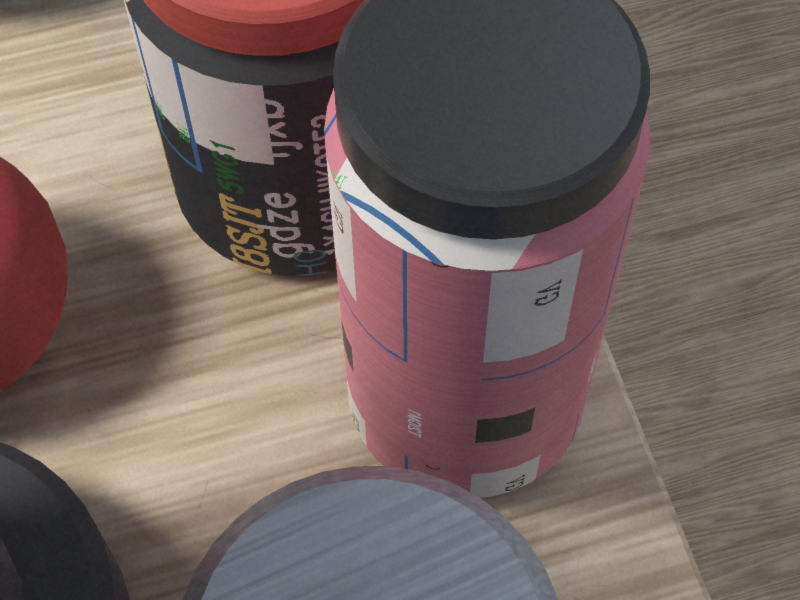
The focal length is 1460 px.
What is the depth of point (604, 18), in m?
0.27
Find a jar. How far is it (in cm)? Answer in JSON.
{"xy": [481, 223], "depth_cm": 25.9}
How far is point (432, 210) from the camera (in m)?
0.26
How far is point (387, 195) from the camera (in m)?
0.26
